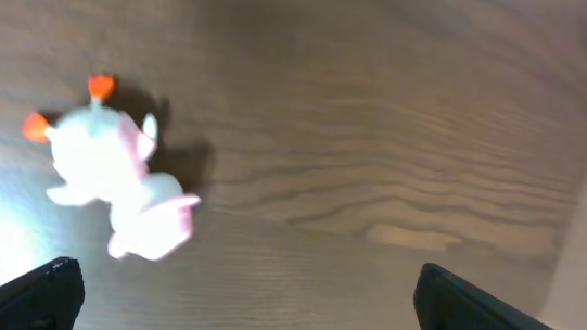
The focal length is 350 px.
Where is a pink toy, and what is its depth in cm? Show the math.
Position in the image: (103, 150)
Opposite edges: (72, 110), (163, 255)
Size in pixels = √((163 - 72)² + (255 - 110)²) = 171 px
Physical size ≈ 10.3 cm
Depth = focal length · physical size / size in pixels = 350 · 10.3 / 171 = 21.1 cm
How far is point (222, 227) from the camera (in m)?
0.278
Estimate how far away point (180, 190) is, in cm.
23.4
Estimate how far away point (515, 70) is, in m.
0.343
